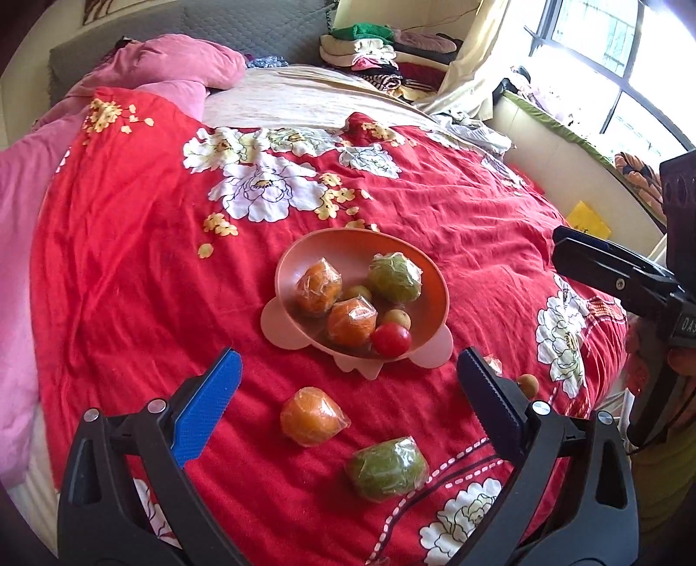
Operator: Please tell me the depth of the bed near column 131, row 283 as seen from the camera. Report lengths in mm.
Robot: around 197 mm
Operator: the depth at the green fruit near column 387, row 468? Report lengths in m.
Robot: around 0.138 m
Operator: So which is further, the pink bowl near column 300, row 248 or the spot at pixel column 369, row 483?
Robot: the pink bowl near column 300, row 248
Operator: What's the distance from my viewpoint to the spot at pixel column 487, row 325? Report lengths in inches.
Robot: around 9.4 in
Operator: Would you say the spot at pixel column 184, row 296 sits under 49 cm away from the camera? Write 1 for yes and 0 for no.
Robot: 1
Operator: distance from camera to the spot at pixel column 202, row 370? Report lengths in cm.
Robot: around 17.3 cm
